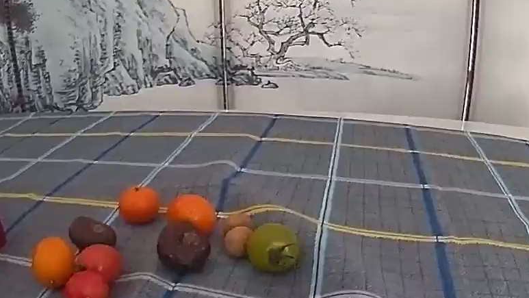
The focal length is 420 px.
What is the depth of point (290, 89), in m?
0.82
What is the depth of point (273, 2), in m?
0.75
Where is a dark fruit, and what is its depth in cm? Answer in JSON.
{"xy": [180, 249], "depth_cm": 31.2}
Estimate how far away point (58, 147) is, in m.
0.59
